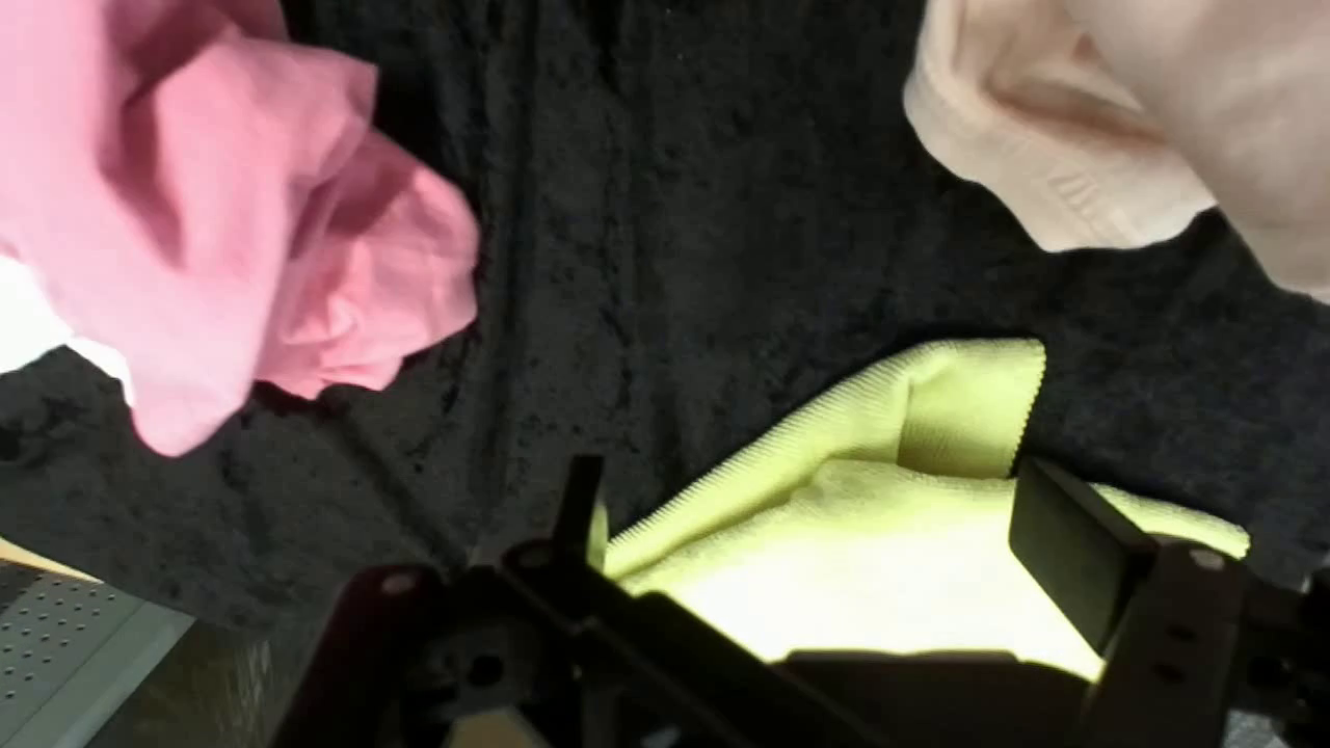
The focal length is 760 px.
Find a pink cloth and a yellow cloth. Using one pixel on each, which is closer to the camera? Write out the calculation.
Pink cloth: pixel (242, 240), depth ≈ 18.5 cm
Yellow cloth: pixel (828, 546), depth ≈ 25.5 cm
Comparison: 18.5 < 25.5
Closer: pink cloth
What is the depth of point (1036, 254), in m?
0.22
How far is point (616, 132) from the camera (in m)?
0.22
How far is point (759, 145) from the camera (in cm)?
21.9
